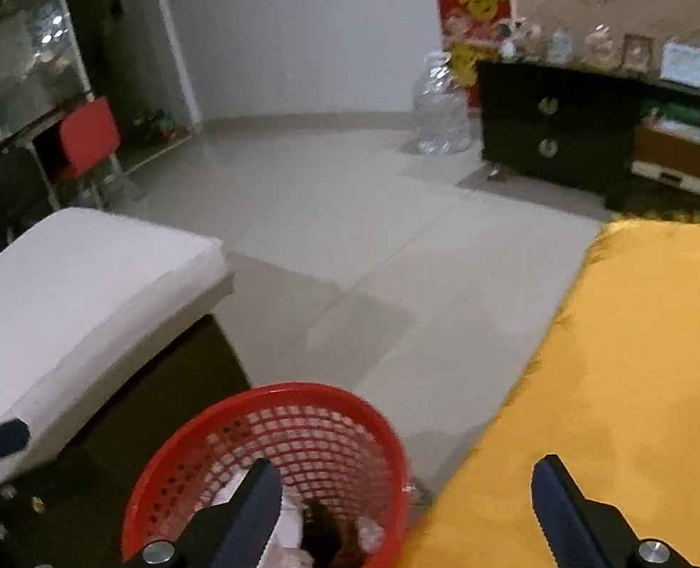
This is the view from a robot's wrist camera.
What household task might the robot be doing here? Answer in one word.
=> Tidying
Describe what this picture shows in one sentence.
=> A gripper's view of a room with a pale tiled floor, showing a red plastic basket with some items in it, a shiny yellow cloth surface, a white padded seat and a dark cabinet in the background.
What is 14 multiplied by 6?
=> It's 84.
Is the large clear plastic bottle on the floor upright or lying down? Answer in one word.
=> Upright
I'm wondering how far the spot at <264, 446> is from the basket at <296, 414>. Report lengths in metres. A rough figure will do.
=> 0.05 meters
